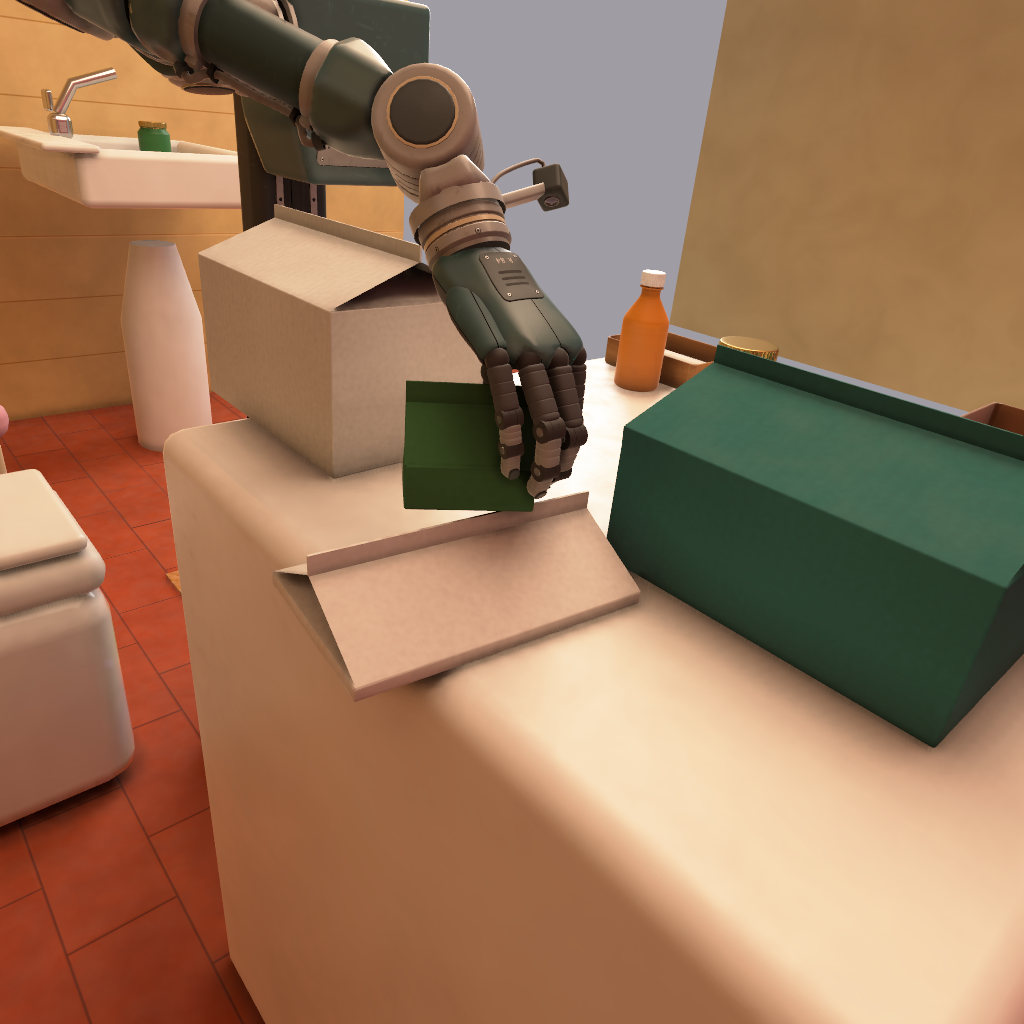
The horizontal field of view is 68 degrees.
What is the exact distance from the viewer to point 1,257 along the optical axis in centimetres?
263.6

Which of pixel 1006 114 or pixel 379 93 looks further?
pixel 1006 114

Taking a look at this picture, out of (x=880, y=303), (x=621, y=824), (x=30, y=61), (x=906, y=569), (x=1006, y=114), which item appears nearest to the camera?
(x=621, y=824)

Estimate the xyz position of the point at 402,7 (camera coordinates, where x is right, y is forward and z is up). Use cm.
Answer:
(-13.8, 95.1, 63.5)

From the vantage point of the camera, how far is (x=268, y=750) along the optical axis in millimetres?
722

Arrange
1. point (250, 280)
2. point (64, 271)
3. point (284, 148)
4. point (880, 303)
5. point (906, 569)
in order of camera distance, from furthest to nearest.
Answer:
1. point (880, 303)
2. point (64, 271)
3. point (284, 148)
4. point (250, 280)
5. point (906, 569)

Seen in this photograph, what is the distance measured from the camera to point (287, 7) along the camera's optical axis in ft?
2.849

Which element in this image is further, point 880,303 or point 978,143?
point 880,303

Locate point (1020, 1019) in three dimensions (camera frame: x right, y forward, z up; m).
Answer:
(0.209, 0.311, -0.209)

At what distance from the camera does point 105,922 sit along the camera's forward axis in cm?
116.9

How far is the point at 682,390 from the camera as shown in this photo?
0.572m

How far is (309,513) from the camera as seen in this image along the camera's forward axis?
24.49 inches

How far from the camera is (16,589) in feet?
3.778

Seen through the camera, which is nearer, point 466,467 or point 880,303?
point 466,467

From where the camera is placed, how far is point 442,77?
1.579 ft

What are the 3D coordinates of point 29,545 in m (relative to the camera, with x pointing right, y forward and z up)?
(-0.745, 1.166, -0.052)

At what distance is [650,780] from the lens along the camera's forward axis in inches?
15.53

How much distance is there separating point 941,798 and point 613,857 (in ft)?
0.602

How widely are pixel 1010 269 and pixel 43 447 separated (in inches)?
172.78

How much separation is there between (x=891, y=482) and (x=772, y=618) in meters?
0.112

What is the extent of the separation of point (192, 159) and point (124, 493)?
103.7cm

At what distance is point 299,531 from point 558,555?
0.691 ft

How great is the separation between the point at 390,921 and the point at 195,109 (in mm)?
3112
